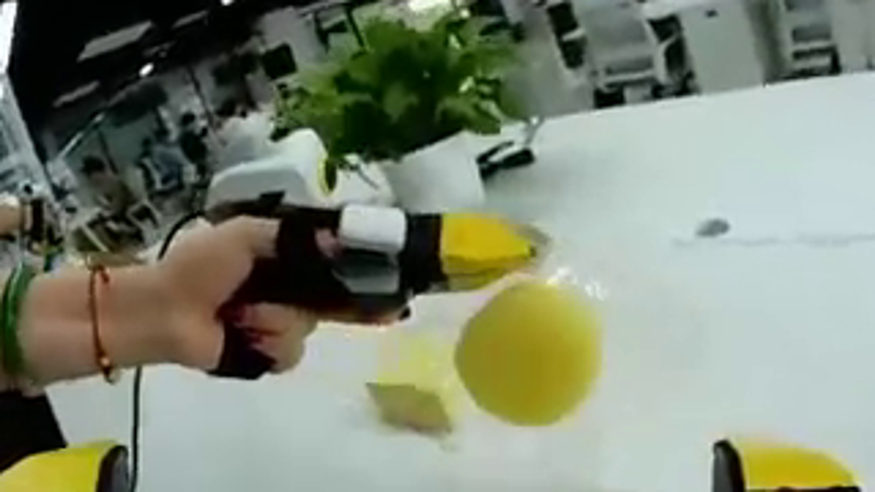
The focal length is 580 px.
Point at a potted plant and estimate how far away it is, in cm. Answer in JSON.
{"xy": [400, 105], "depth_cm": 77.4}
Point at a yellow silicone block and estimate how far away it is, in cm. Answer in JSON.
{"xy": [411, 386], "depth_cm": 44.2}
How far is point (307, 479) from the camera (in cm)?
42.7
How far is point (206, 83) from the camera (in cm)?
540.6
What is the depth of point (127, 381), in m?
0.754
